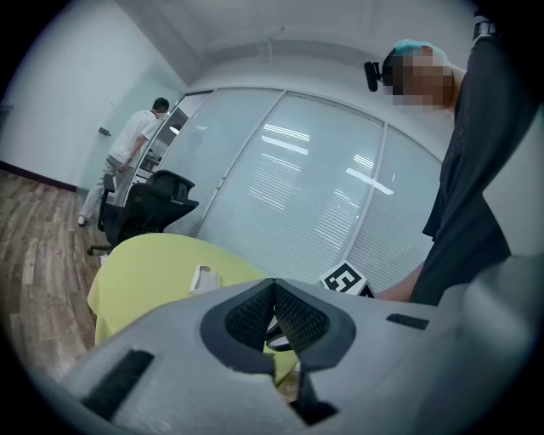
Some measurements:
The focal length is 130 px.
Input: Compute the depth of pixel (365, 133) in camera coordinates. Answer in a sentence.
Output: Looking through the camera, pixel (365, 133) is about 85.8 centimetres away.
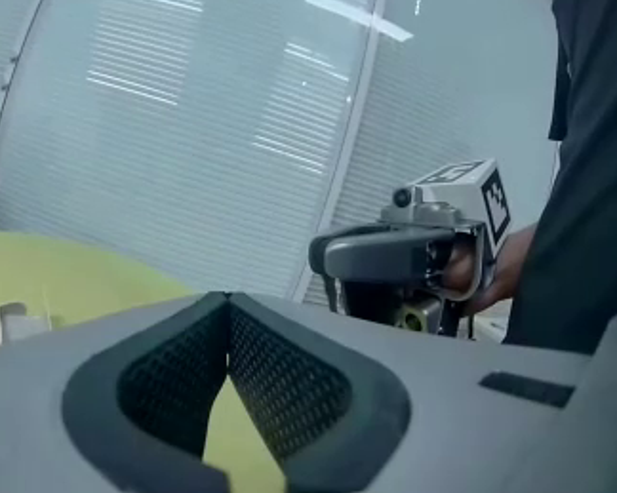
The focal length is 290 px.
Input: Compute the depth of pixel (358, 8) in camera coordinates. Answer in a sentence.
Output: Looking through the camera, pixel (358, 8) is about 73.7 centimetres away.
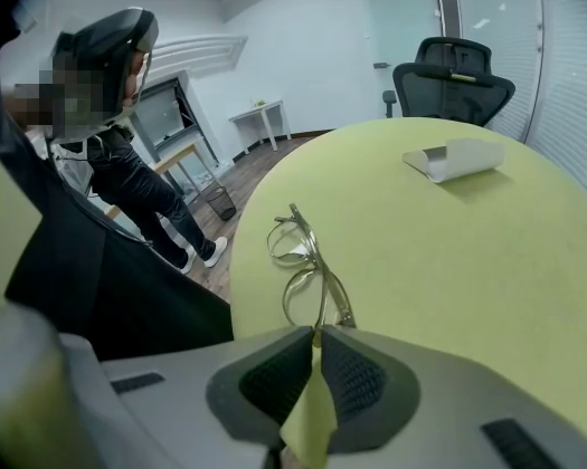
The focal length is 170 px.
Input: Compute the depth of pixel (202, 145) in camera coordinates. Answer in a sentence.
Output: Looking through the camera, pixel (202, 145) is about 255.2 centimetres away.
